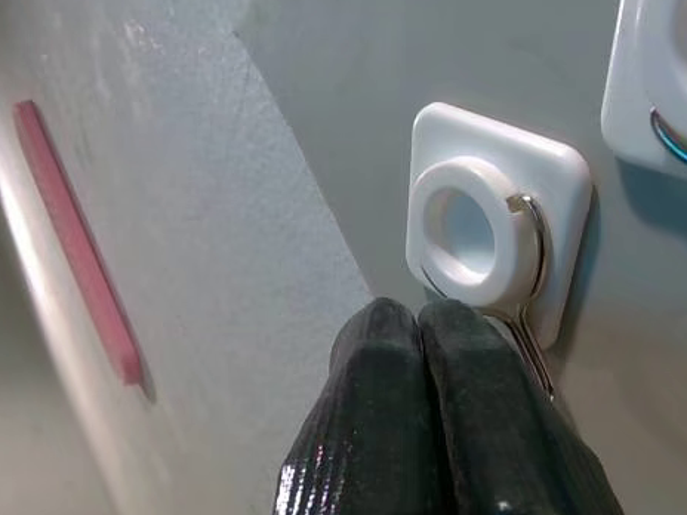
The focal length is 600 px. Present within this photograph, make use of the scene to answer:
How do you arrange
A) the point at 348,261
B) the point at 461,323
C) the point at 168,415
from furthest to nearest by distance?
the point at 168,415
the point at 348,261
the point at 461,323

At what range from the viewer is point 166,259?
14.98 inches

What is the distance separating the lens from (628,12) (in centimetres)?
8.5

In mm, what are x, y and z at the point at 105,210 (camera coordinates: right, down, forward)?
(-193, -37, 499)

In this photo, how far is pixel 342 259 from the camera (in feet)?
0.638

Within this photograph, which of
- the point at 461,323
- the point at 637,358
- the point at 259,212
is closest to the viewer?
the point at 461,323

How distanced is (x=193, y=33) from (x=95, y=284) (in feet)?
1.341

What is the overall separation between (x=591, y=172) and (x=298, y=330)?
0.158 meters

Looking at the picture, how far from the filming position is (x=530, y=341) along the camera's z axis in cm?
12.3

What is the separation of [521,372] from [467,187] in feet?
0.185

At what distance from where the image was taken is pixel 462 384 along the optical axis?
0.221 feet

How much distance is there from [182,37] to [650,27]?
215 mm

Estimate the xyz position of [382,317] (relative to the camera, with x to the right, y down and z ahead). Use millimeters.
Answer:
(6, 9, 86)

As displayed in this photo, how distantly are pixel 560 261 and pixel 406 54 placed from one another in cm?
6.1

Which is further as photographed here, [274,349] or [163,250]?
[163,250]

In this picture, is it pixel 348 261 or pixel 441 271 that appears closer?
pixel 441 271

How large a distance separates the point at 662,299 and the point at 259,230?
0.173 m

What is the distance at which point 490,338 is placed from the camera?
0.252 feet

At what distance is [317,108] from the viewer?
181 millimetres

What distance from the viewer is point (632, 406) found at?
109 mm

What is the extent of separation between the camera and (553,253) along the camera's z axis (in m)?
0.110

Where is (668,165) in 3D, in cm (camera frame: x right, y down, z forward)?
(4.7, -1.3, 8.6)

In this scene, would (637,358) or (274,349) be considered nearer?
(637,358)
